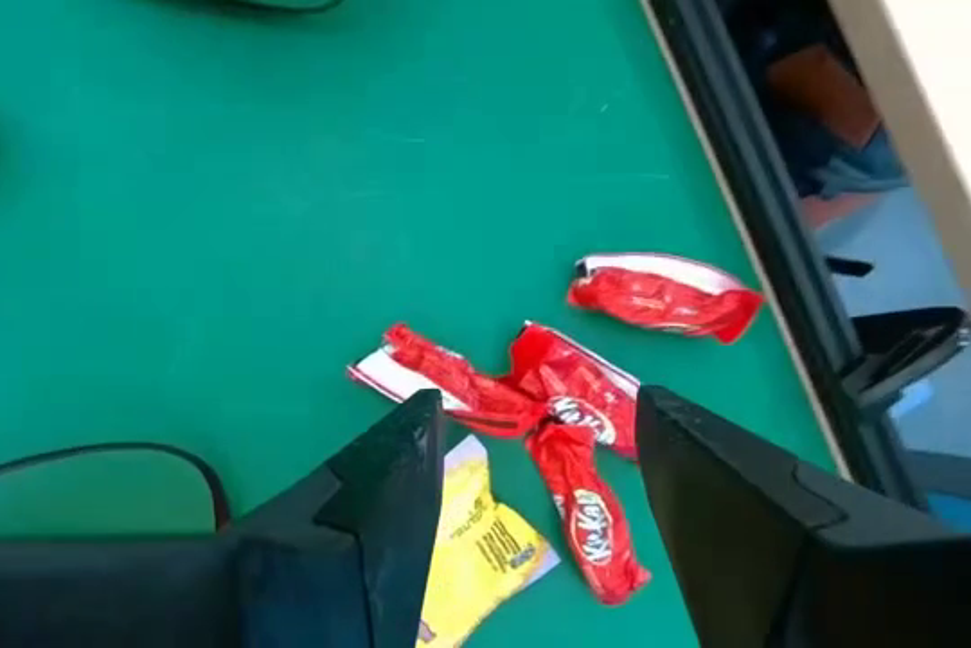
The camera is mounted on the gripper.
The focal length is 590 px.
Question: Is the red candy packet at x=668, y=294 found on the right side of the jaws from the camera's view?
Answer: yep

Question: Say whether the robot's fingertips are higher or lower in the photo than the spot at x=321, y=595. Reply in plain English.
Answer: The robot's fingertips are higher in the photo.

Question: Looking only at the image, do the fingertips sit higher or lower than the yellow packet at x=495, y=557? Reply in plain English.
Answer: In the image, the fingertips appear higher than the yellow packet at x=495, y=557.

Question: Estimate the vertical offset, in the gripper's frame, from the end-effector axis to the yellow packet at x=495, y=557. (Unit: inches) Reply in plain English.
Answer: The up/down offset of the yellow packet at x=495, y=557 from the tool axis, in gripper coordinates, is 5 in down.

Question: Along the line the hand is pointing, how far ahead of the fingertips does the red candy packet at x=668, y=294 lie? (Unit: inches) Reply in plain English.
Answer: In the gripper's forward direction, the gap from the tips to the red candy packet at x=668, y=294 measures 6 in.

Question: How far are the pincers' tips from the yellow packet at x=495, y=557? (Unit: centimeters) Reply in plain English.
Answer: The yellow packet at x=495, y=557 lies roughly 16 cm from the fingertips.

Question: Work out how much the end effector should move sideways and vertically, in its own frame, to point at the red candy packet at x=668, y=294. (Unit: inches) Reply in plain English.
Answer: In gripper coordinates, pointing the fingers straight at the red candy packet at x=668, y=294 calls for a shift of 3 in to the right and 1 in down.

